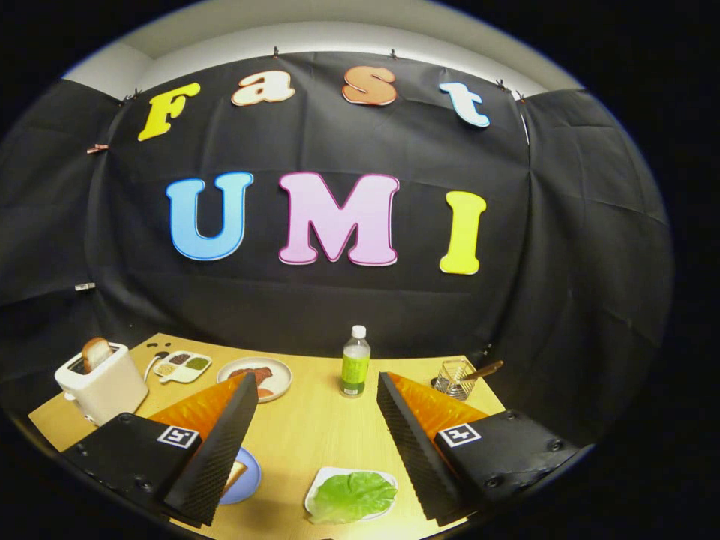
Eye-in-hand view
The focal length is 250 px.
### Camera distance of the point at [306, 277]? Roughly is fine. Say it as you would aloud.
twenty-nine inches

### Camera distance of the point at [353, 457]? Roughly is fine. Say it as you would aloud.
thirteen inches

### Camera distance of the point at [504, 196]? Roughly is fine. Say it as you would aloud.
thirty-two inches

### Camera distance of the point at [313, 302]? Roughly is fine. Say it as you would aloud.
thirty inches

